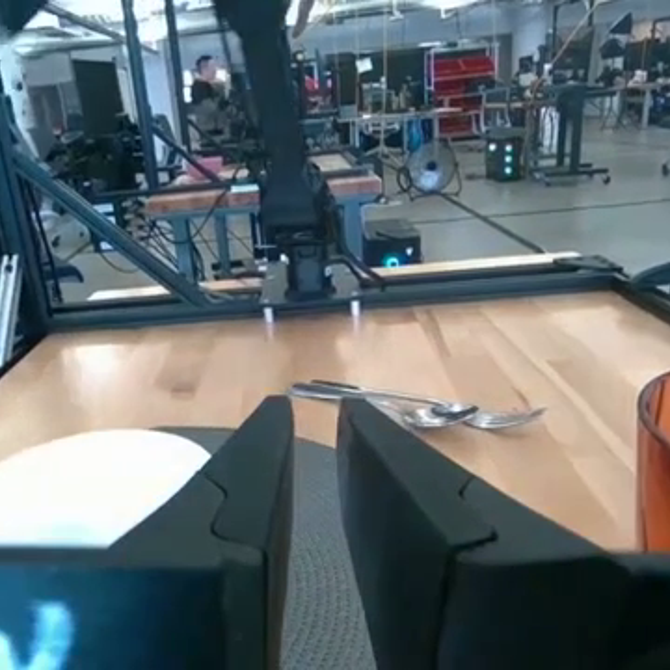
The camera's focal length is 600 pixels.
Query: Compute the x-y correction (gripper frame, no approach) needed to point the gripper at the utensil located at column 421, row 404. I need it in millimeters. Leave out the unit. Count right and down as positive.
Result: 132, 187
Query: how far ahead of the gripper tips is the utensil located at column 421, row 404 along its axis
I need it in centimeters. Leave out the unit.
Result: 37.2
